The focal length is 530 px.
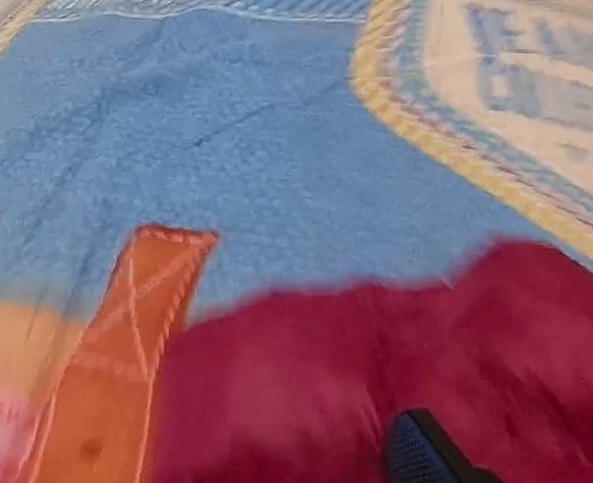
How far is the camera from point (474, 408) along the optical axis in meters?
0.163

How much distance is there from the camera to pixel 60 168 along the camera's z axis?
0.251 metres

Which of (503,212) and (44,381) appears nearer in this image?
(44,381)

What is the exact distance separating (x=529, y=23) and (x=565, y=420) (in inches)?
13.53

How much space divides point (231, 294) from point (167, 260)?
3.3 cm

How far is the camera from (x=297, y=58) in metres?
0.319

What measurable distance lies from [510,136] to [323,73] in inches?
4.65

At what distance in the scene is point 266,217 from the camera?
0.235 metres

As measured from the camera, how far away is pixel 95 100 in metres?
0.286

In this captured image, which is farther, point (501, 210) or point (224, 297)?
point (501, 210)

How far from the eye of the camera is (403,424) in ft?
0.350

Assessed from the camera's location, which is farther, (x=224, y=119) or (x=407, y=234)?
(x=224, y=119)

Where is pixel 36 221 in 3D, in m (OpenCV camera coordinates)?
(-0.123, -0.010, 0.227)

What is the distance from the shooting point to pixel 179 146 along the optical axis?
26.5 centimetres

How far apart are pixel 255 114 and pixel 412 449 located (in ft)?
0.718

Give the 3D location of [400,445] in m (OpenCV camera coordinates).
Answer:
(0.024, 0.043, 0.107)

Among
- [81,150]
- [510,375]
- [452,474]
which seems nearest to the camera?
[452,474]

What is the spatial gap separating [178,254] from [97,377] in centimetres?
6.4

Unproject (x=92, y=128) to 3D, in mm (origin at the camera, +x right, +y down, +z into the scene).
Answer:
(-111, -64, 271)

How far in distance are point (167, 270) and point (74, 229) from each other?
0.053 meters

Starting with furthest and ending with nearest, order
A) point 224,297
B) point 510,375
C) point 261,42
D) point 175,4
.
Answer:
point 175,4, point 261,42, point 224,297, point 510,375

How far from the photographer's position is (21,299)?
7.89 inches

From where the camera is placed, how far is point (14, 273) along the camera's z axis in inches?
8.21
